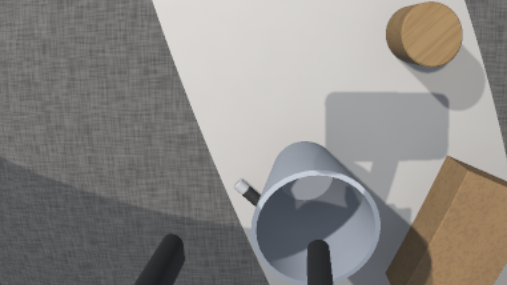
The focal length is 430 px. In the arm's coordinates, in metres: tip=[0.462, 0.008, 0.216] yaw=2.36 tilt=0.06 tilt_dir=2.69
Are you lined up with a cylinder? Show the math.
Cylinder: at (425, 33)
Where the gripper would land: (264, 122)
Gap right in the image ≈ 0.111 m
Gap up in the image ≈ 0.071 m
Image right, in the arm's axes = (cos(yaw), sin(yaw)) = (cos(2.36), sin(2.36)) = (-0.710, 0.704)
Image up, in the arm's axes = (-sin(yaw), cos(yaw)) = (-0.704, -0.710)
Move = gap right × image right + gap up × image up = 0.111 × (-0.710, 0.704) + 0.071 × (-0.704, -0.710) = (-0.129, 0.028) m
Target = tip + move = (0.462, 0.008) + (-0.129, 0.028) = (0.333, 0.036) m
Distance to move = √((-0.129)² + 0.028²) = 0.132 m
Lined up (within 0.02 m)? 0.132 ≥ 0.02, so no
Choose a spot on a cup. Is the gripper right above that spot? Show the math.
Cup: at (313, 215)
Where the gripper would land: (264, 122)
Gap right in the image ≈ 0.037 m
Gap up in the image ≈ -0.066 m
Image right, in the arm's axes = (cos(yaw), sin(yaw)) = (cos(2.36), sin(2.36)) = (-0.710, 0.704)
Image up, in the arm's axes = (-sin(yaw), cos(yaw)) = (-0.704, -0.710)
Move = gap right × image right + gap up × image up = 0.037 × (-0.710, 0.704) + (-0.066) × (-0.704, -0.710) = (0.020, 0.073) m
Target = tip + move = (0.462, 0.008) + (0.020, 0.073) = (0.482, 0.081) m
Distance to move = √(0.020² + 0.073²) = 0.076 m
Lined up (within 0.02 m)? 0.076 ≥ 0.02, so no
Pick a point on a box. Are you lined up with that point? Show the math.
Box: at (459, 240)
Where the gripper would land: (264, 122)
Gap right in the image ≈ 0.153 m
Gap up in the image ≈ -0.088 m
Image right, in the arm's axes = (cos(yaw), sin(yaw)) = (cos(2.36), sin(2.36)) = (-0.710, 0.704)
Image up, in the arm's axes = (-sin(yaw), cos(yaw)) = (-0.704, -0.710)
Move = gap right × image right + gap up × image up = 0.153 × (-0.710, 0.704) + (-0.088) × (-0.704, -0.710) = (-0.047, 0.170) m
Target = tip + move = (0.462, 0.008) + (-0.047, 0.170) = (0.415, 0.178) m
Distance to move = √((-0.047)² + 0.170²) = 0.176 m
Lined up (within 0.02 m)? 0.176 ≥ 0.02, so no
